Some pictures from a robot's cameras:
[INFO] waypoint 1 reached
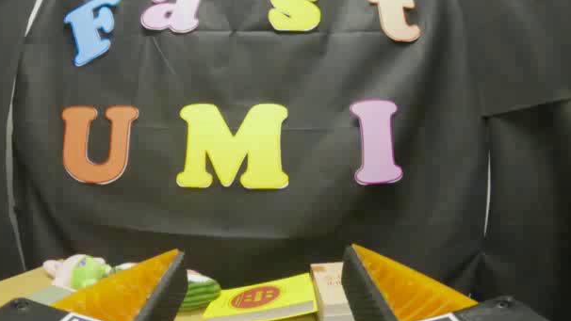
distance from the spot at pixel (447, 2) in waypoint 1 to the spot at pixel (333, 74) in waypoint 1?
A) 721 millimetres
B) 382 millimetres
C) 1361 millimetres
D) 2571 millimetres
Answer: A
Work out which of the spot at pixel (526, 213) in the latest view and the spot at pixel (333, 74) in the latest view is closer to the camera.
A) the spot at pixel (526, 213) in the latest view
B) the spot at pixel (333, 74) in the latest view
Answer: A
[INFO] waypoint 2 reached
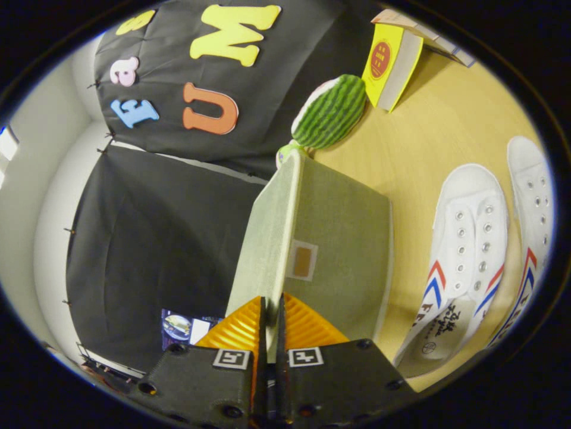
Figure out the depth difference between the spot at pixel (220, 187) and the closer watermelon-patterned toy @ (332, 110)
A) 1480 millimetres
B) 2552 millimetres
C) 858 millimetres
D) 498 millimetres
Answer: C
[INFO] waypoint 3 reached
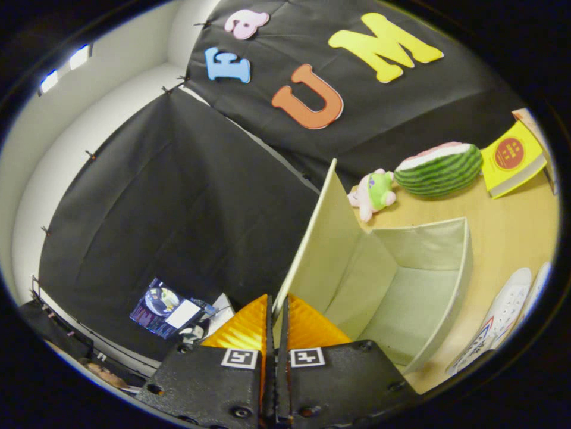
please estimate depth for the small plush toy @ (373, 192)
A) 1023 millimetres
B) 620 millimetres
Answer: B
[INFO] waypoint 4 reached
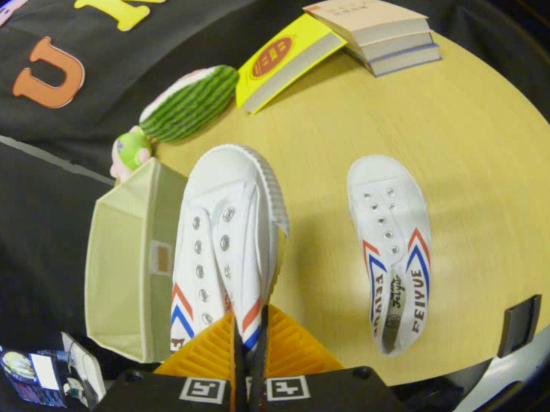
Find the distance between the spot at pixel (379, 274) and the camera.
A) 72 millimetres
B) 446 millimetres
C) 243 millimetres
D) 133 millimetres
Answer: C
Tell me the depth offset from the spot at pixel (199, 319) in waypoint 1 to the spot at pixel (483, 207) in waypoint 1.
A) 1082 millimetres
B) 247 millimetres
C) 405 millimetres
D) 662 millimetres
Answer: B
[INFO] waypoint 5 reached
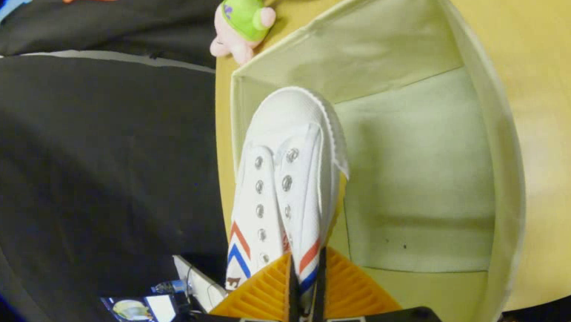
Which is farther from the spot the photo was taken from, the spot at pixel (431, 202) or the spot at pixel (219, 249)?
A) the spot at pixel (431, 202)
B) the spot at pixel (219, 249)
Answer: B
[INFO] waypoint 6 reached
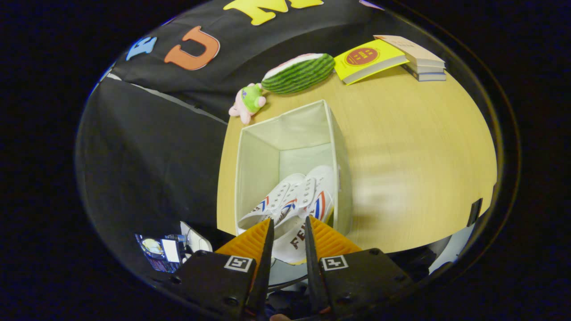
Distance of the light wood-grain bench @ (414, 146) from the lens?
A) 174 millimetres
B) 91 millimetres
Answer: A
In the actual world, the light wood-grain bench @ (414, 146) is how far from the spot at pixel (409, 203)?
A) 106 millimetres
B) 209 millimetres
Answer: A
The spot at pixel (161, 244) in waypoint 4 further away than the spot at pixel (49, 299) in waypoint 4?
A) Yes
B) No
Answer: B
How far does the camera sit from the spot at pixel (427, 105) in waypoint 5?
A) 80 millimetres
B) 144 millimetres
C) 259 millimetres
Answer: C
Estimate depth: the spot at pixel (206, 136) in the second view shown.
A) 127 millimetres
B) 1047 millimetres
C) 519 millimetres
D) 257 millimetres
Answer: B
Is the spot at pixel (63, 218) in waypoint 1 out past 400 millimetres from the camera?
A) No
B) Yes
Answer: B
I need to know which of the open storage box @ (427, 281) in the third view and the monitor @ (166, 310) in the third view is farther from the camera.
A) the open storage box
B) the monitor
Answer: B
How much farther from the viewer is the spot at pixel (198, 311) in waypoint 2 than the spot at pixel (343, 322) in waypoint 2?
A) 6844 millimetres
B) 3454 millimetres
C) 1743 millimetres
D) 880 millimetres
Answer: D
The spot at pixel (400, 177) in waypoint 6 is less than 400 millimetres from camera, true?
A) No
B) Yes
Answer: B
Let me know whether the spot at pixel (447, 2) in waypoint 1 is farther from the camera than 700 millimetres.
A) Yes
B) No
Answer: A
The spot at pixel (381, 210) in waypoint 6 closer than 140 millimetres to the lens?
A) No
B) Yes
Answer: A
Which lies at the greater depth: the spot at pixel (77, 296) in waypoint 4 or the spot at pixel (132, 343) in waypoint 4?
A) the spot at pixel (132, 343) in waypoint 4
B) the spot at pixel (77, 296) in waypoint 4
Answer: B
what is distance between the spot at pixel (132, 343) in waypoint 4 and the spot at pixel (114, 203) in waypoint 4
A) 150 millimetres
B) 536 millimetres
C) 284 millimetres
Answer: C
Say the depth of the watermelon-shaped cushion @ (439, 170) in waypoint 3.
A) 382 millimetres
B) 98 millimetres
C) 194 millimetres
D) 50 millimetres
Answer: A
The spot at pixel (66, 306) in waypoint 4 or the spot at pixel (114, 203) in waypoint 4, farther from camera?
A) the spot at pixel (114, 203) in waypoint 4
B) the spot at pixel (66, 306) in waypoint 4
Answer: B
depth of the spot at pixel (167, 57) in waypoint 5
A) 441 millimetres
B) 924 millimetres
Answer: B
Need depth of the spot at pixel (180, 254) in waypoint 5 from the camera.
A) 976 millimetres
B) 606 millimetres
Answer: A
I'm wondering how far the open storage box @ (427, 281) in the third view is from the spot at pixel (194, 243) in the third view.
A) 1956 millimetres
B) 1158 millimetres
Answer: B
